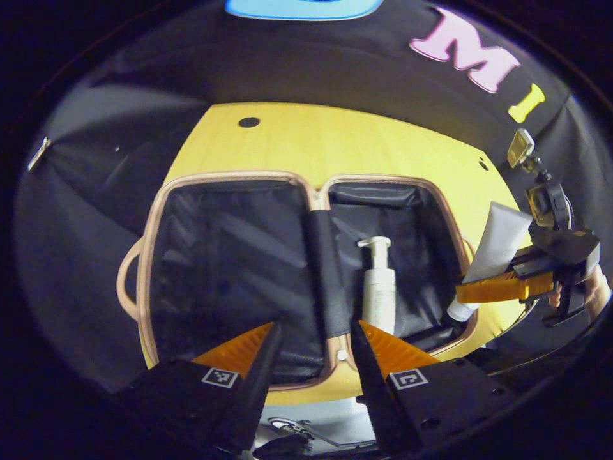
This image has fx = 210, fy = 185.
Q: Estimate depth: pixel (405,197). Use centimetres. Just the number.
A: 34.1
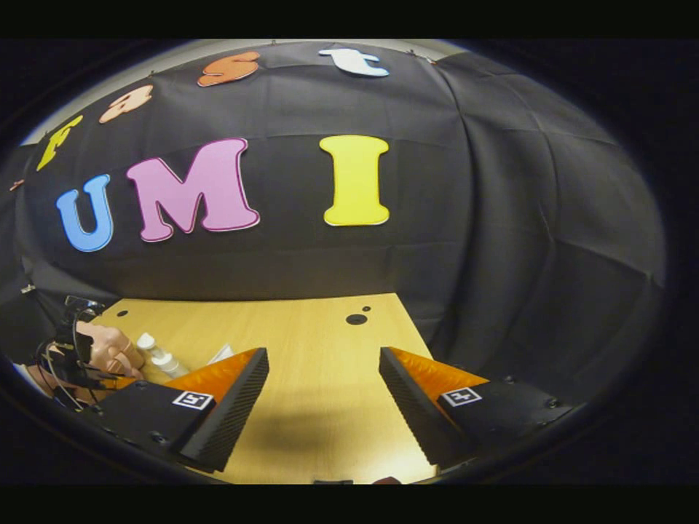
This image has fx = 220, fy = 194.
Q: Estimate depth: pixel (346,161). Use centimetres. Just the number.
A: 47.0
